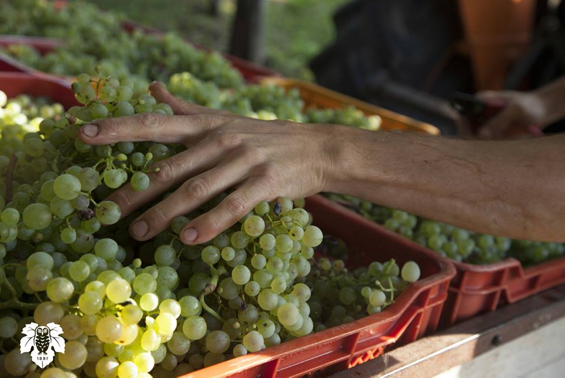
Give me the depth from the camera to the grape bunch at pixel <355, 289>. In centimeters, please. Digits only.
75.6
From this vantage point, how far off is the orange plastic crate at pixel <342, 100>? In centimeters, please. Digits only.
125.1
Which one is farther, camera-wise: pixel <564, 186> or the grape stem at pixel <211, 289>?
pixel <564, 186>
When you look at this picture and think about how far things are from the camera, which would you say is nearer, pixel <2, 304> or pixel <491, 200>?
pixel <2, 304>
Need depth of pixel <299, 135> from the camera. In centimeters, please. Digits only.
74.5
